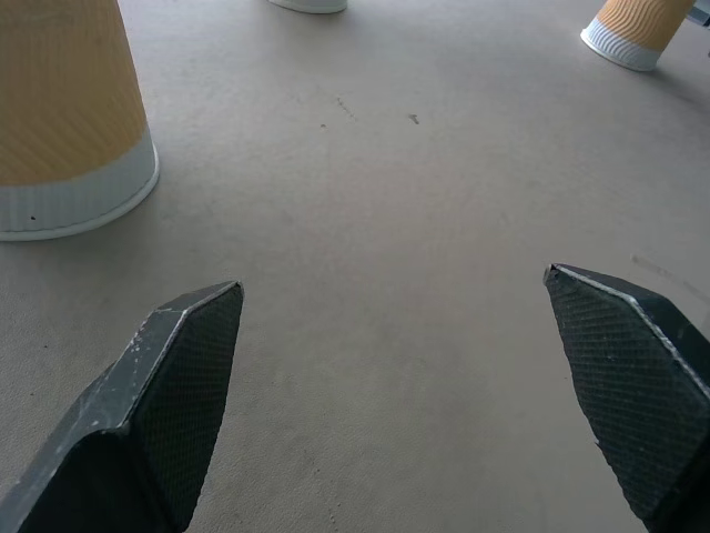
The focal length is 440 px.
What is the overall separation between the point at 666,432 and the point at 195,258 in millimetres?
125

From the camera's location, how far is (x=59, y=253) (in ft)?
0.424

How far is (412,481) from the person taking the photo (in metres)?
0.112

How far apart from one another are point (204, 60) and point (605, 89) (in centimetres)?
27.7

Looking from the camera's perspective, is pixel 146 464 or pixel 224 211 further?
pixel 224 211

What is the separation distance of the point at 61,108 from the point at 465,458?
0.474 ft

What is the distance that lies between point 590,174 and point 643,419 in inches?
7.56

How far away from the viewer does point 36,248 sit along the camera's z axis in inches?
5.08

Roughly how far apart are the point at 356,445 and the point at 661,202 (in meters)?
0.214

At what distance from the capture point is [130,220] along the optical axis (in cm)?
14.2

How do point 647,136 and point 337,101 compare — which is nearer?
point 337,101

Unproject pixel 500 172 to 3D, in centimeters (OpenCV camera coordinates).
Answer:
(6.9, -4.6, 20.8)

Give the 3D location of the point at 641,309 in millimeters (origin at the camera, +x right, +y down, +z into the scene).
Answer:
(47, 7, 72)

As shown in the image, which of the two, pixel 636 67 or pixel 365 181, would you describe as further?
pixel 636 67

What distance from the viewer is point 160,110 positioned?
18.0cm

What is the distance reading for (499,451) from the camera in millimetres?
121

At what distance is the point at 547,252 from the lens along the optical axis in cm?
18.0

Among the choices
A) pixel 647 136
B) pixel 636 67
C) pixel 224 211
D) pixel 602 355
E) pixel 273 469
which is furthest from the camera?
pixel 636 67

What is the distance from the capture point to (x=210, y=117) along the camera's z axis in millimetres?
184

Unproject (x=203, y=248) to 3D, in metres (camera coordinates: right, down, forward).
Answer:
(-0.049, -0.007, 0.142)

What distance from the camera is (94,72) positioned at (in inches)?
4.69

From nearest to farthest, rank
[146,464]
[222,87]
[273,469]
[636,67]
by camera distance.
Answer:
[146,464] < [273,469] < [222,87] < [636,67]

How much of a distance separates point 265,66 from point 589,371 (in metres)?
0.202
